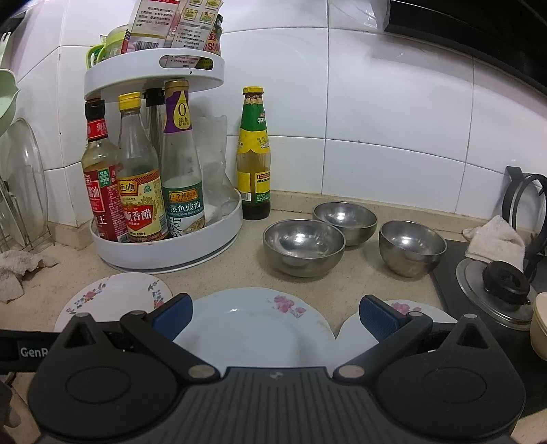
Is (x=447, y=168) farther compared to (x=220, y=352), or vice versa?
(x=447, y=168)

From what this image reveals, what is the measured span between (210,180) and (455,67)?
1.849 feet

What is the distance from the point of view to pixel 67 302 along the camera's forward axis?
0.906ft

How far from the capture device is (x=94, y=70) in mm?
231

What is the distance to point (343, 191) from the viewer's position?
54.1 centimetres

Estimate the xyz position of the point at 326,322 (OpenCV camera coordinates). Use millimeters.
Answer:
(55, 91, 260)

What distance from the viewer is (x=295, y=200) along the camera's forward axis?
0.559 meters

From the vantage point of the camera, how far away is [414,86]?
39.7cm

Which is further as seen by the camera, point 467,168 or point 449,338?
point 467,168

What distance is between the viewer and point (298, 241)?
15.36 inches

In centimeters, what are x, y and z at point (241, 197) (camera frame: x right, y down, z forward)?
(-6.9, -7.9, 50.8)

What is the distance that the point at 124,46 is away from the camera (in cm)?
21.7

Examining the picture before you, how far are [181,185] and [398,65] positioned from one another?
0.474 metres

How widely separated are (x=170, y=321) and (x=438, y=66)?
607mm

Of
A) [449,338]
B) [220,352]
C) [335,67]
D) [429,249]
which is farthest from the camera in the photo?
[335,67]

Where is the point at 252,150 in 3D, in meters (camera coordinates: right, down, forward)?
(-0.042, -0.162, 0.457)

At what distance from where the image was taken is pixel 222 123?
1.223ft

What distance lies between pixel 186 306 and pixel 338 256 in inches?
9.71

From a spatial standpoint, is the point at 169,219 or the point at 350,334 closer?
the point at 350,334

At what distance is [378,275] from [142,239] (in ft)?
1.157

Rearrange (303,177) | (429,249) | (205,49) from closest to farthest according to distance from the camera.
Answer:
(205,49) < (429,249) < (303,177)

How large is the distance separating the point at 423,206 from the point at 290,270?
383mm

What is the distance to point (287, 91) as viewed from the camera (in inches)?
18.39
